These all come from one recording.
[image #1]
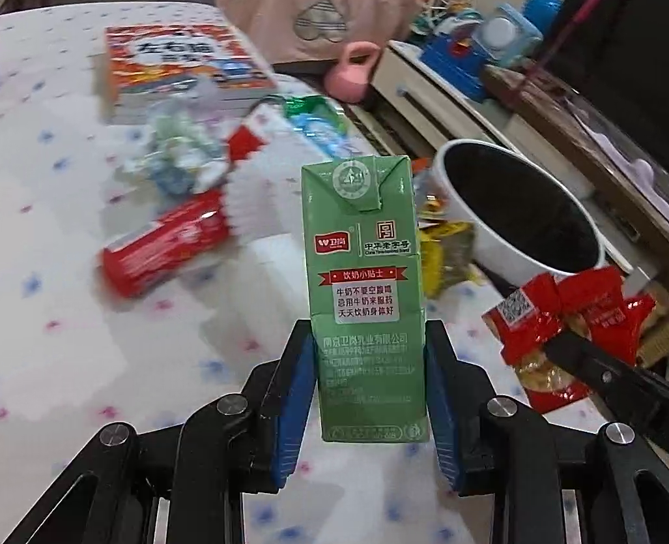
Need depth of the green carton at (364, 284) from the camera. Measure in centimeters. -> About 10.8 centimeters
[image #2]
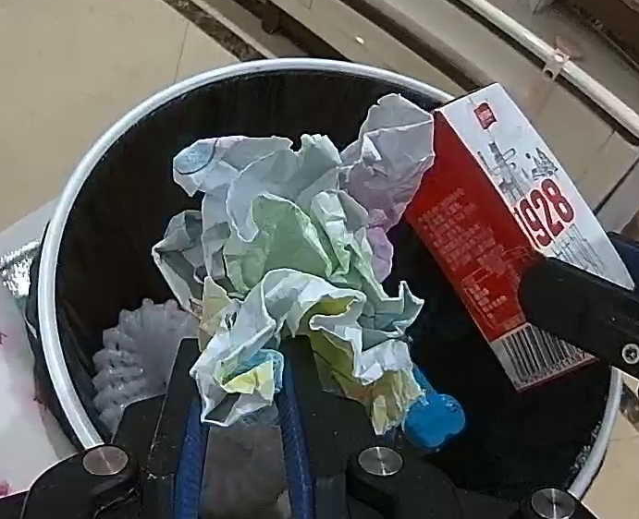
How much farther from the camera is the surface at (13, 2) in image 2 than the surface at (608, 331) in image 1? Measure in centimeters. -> 78.6 centimeters
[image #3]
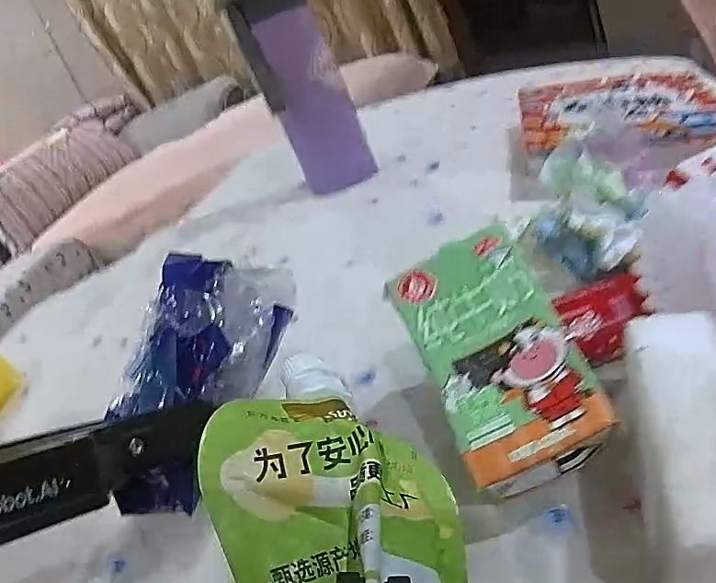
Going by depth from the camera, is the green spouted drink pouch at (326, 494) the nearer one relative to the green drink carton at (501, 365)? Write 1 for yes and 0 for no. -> 1
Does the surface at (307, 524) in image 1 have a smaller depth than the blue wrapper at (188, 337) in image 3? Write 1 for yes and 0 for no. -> 1
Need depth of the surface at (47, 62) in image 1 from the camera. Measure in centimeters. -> About 31.6 centimeters
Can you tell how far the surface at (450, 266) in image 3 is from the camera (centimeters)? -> About 20.4 centimeters
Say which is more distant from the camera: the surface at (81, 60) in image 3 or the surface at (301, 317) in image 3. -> The surface at (81, 60) in image 3
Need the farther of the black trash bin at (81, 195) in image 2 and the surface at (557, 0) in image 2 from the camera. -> The surface at (557, 0) in image 2
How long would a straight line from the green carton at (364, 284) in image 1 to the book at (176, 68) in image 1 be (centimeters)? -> About 33.1 centimeters
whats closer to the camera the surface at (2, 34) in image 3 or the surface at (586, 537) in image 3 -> The surface at (586, 537) in image 3
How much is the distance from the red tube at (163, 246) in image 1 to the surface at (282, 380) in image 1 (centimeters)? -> About 14.8 centimeters
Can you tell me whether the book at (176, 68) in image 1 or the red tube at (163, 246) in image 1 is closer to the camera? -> The red tube
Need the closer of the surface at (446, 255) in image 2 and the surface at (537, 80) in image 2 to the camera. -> The surface at (446, 255) in image 2
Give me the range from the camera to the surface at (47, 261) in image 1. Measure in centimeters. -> About 19.7 centimeters
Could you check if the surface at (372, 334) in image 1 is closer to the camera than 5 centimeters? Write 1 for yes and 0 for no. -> 0
